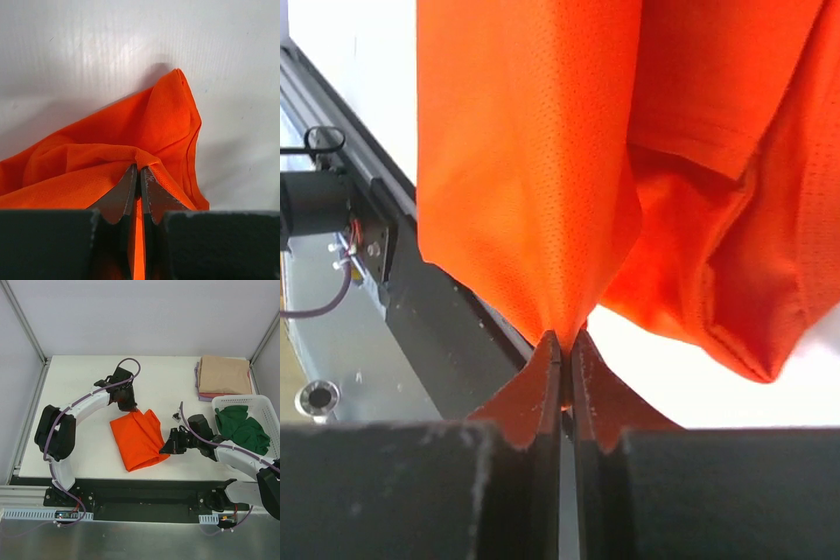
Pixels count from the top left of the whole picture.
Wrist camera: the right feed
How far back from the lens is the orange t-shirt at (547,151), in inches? About 5 in from the camera.
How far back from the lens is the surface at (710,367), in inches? About 8 in from the camera.
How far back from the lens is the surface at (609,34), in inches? About 4 in from the camera.
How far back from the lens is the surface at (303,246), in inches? About 27 in from the camera.
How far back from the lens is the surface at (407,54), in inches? About 13 in from the camera.
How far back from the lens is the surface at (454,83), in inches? About 9 in from the camera.
